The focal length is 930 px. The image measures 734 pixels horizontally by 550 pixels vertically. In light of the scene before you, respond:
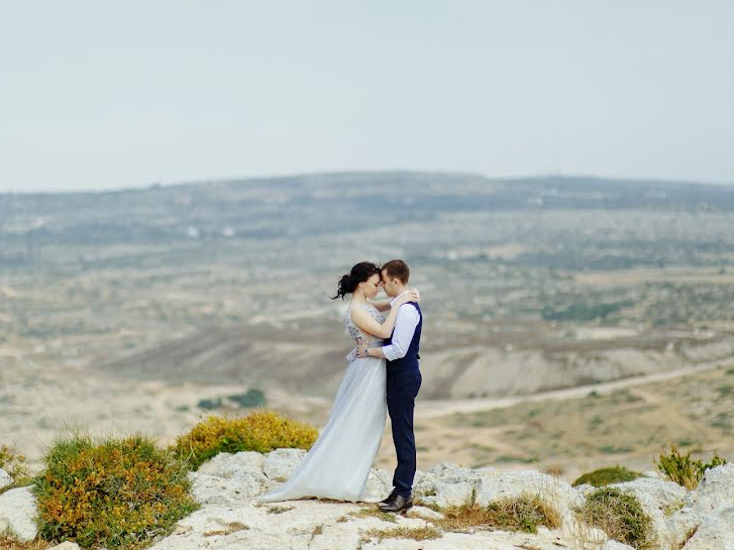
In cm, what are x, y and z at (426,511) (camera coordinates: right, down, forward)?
(61, 241, 949)

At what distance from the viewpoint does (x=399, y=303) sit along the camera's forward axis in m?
8.90

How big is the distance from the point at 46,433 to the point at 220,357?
33.2 meters

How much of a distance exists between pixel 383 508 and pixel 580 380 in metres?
52.3

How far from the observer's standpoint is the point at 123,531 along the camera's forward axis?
9.27 meters

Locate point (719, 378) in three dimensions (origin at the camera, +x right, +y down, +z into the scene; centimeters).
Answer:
(1941, 573, 5157)

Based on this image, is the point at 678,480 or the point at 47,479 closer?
the point at 47,479

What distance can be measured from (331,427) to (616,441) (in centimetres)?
3373

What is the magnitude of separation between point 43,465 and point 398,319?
652cm

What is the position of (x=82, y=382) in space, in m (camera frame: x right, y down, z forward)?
(-18.70, 7.10, 60.80)

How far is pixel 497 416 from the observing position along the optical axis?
4983cm

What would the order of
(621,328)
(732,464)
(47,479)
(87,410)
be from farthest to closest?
(621,328) > (87,410) > (732,464) > (47,479)

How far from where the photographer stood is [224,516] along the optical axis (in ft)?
30.4

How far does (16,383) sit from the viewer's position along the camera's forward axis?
58810 mm

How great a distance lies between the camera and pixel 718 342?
66001 millimetres

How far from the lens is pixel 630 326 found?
80220 millimetres

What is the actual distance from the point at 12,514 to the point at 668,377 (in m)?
51.9

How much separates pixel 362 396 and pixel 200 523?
81.9 inches

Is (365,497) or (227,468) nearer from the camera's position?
(365,497)

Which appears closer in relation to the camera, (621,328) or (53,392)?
(53,392)

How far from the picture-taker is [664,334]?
72.5 metres

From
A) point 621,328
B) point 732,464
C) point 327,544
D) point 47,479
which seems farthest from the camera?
point 621,328

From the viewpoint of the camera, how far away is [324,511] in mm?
9100
